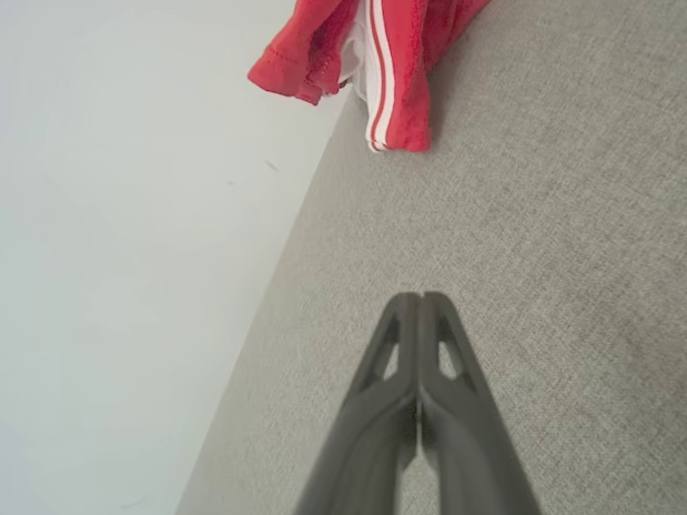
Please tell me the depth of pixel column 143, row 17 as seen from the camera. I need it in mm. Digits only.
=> 488
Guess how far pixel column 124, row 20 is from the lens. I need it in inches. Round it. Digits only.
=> 19
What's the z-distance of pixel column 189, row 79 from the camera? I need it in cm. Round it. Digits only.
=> 52
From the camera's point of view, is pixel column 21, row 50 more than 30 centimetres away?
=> yes
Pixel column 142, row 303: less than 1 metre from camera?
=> yes
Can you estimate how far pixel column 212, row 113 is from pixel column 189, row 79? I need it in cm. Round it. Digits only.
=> 4
